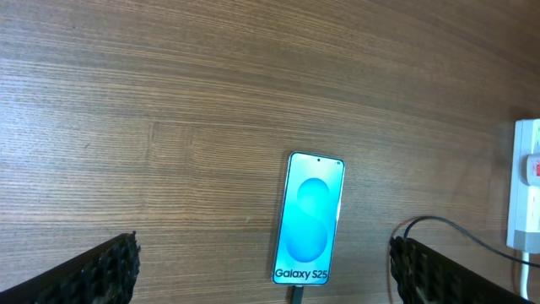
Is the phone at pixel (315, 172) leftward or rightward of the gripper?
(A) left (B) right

B

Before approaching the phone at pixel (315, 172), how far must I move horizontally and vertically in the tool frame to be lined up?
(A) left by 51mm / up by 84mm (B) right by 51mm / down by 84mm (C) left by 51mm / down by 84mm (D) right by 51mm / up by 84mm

B

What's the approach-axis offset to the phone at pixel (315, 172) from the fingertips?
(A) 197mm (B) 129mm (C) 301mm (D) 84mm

A

